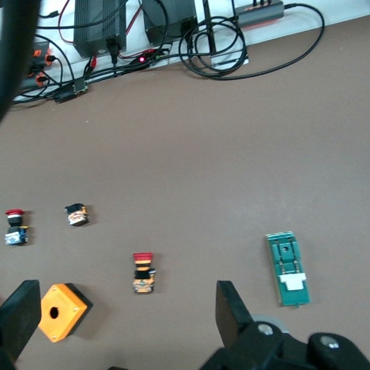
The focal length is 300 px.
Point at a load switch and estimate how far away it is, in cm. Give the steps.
Position in the image: (287, 270)
Edge pixels: (280, 232), (296, 306)
Size in the image = √((296 - 280)² + (306 - 232)²) = 76 px
Actual size ≈ 12.1 cm
Depth = focal length × actual size / size in the image = 300 × 12.1 / 76 = 47.8 cm
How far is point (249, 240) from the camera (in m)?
0.561
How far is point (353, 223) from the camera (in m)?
0.523
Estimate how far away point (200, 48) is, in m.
0.679
